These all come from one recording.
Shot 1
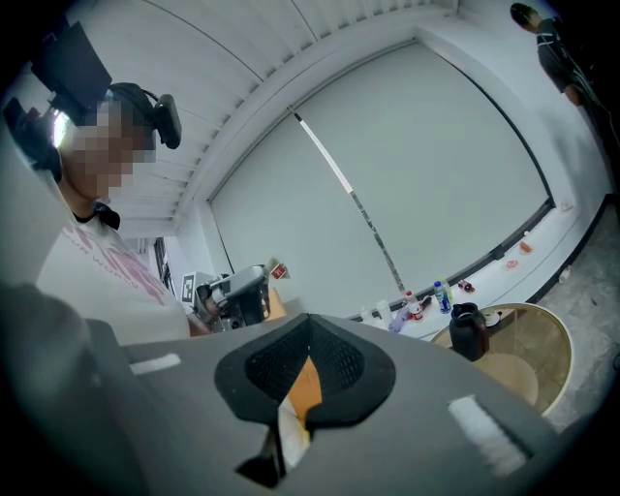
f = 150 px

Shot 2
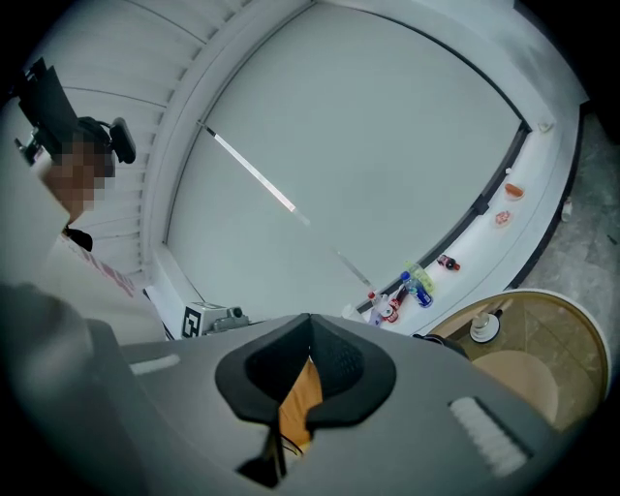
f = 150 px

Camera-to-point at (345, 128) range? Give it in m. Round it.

0.7m

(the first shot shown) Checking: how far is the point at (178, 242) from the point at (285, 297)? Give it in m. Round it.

2.6m

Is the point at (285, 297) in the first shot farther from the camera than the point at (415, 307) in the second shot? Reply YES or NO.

YES

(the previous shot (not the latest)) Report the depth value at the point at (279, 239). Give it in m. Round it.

1.4m

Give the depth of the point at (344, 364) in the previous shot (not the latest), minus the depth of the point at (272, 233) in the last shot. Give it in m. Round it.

-0.9m

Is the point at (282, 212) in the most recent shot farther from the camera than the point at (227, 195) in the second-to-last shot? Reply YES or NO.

NO

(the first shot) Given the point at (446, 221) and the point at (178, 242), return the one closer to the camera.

the point at (446, 221)

